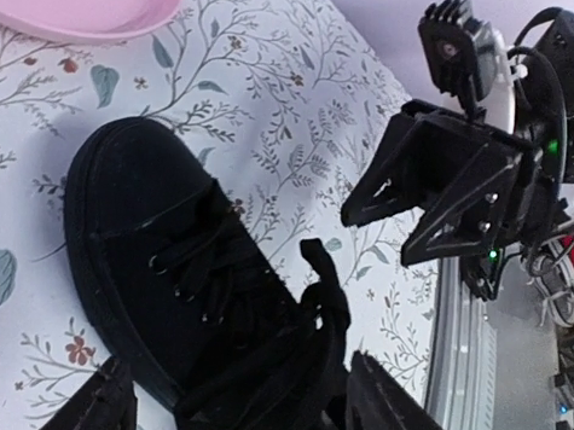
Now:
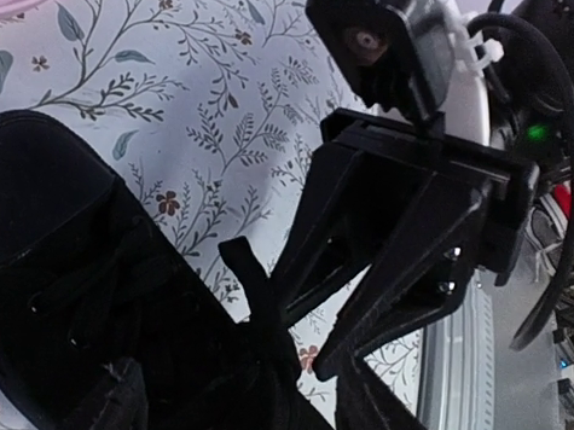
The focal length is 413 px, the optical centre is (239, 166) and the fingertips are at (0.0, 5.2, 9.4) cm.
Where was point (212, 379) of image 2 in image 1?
[281, 328]
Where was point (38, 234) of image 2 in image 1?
[159, 210]
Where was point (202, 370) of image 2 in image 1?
[273, 323]
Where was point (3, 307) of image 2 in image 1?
[127, 262]
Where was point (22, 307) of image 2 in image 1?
[143, 263]
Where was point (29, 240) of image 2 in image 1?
[152, 214]
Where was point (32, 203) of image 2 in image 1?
[155, 186]
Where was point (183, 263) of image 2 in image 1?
[257, 248]
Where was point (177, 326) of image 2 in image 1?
[256, 289]
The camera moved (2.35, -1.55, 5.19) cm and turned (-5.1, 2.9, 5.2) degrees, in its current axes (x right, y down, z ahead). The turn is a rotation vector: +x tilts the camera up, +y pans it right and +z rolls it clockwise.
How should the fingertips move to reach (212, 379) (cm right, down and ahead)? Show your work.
Match in image 1: (281, 328)
Lens distortion: too large to triangulate
Estimated depth: about 12.1 cm
Right of the camera: about -0.8 cm
Down from the camera: about 6.9 cm
From the fingertips = (right, down, depth) - fingertips = (-0.8, 6.9, 12.1) - (0.0, 5.2, 9.4) = (-0.8, 1.7, 2.7) cm
If I closed now, would that point be between the fingertips? no
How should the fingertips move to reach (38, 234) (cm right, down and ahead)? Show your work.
Match in image 1: (159, 210)
Lens distortion: too large to triangulate
Estimated depth: about 12.3 cm
Right of the camera: about -6.6 cm
Down from the camera: about 2.2 cm
From the fingertips = (right, down, depth) - fingertips = (-6.6, 2.2, 12.3) - (0.0, 5.2, 9.4) = (-6.6, -3.0, 2.9) cm
If I closed now, would that point be between the fingertips? no
